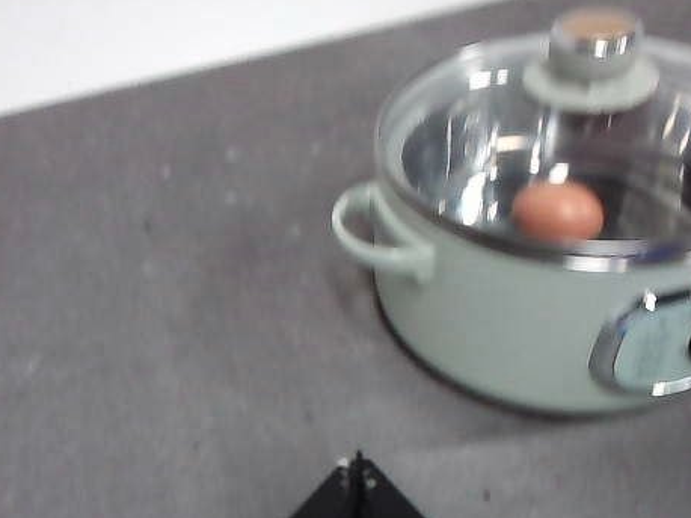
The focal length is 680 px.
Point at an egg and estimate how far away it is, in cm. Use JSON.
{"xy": [551, 212], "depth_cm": 42.9}
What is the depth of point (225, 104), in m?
0.71
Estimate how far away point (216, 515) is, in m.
0.40
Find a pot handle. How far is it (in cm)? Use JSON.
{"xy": [411, 257], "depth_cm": 35.5}
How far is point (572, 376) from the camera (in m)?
0.36
